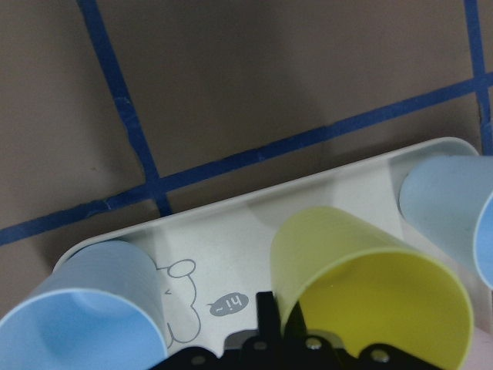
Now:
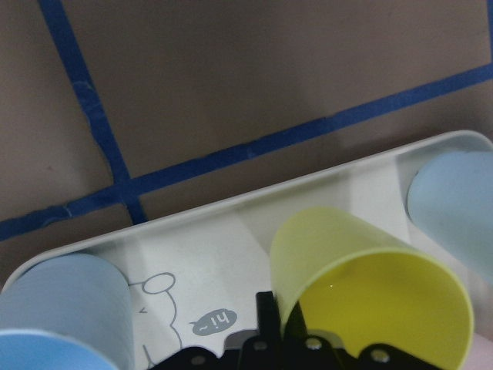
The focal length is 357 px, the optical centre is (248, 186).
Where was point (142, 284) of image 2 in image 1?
[167, 268]
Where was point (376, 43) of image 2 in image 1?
[369, 62]
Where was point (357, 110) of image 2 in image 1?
[353, 120]
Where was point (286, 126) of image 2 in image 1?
[292, 134]
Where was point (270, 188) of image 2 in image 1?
[278, 187]
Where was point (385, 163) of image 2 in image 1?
[379, 166]
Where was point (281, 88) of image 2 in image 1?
[287, 101]
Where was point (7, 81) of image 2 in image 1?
[62, 97]
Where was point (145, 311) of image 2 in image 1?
[169, 292]
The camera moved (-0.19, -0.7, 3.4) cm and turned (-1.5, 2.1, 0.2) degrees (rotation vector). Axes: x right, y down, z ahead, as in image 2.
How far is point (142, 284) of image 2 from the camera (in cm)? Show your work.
In image 1: (167, 268)
Lens distortion: small
Corrected for the turn = (167, 268) rotated by (1.5, -2.1, -0.2) degrees = (154, 259)
Disparity in y = 259 - 284 = -25 px
Pixels from centre = 259 - 186 = 73 px
Depth = (focal length · move down - pixels from centre · move ahead) / disparity = (357 · (-0.7) - 73 · 3.4) / (-25) = (-249.9 - 248.2) / (-25) = -498.1 / (-25) = 19.9 cm
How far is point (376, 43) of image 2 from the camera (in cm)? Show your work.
In image 1: (369, 62)
Lens distortion: small
Corrected for the turn = (369, 62) rotated by (1.5, -2.1, -0.2) degrees = (355, 53)
Disparity in x = 355 - 376 = -21 px
Pixels from centre = 355 - 248 = 107 px
Depth = (focal length · move right - pixels from centre · move ahead) / disparity = (357 · (-0.19) - 107 · 3.4) / (-21) = (-67.83 - 363.8) / (-21) = -431.63 / (-21) = 20.6 cm
